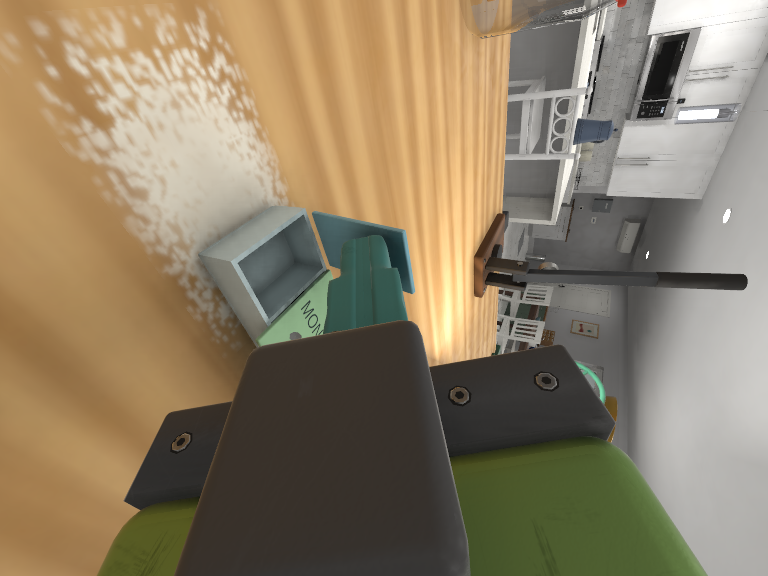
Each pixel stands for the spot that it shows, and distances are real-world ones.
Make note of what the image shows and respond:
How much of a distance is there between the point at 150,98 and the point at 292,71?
0.276ft

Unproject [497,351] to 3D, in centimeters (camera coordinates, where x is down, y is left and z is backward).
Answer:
(20.4, -36.5, -104.1)

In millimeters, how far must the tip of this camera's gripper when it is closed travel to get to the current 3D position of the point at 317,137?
105

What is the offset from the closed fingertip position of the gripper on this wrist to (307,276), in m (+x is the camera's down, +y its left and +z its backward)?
(0.006, 0.038, -0.035)

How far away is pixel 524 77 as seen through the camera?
229.4 centimetres

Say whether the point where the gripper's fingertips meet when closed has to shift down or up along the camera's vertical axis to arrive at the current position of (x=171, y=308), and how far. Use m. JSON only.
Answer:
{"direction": "down", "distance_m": 0.022}

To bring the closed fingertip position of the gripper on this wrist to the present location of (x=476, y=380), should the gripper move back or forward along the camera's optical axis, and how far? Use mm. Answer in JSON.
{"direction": "back", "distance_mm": 88}

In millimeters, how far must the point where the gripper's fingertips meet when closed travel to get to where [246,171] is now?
81

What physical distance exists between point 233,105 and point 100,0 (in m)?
0.053

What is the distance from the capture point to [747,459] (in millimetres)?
2272

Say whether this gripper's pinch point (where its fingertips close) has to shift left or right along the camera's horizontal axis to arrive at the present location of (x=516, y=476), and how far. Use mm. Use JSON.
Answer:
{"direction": "right", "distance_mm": 29}

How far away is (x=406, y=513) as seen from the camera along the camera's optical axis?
0.034 m

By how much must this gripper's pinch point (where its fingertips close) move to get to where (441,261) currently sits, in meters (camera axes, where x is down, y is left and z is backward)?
(-0.025, -0.089, -0.298)

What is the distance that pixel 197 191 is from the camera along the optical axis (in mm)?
150

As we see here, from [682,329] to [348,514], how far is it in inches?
209.42

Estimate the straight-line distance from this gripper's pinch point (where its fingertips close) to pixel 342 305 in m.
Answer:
0.050

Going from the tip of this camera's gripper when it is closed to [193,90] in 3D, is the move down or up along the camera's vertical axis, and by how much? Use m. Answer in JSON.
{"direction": "up", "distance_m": 0.073}

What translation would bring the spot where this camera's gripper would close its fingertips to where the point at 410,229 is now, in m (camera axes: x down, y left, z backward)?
(-0.051, -0.037, -0.194)

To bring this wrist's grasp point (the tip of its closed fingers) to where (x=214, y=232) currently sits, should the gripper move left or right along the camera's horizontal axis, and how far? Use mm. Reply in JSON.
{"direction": "left", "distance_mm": 76}

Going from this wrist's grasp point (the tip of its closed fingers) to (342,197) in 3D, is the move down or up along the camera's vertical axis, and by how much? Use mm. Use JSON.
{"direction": "up", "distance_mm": 55}
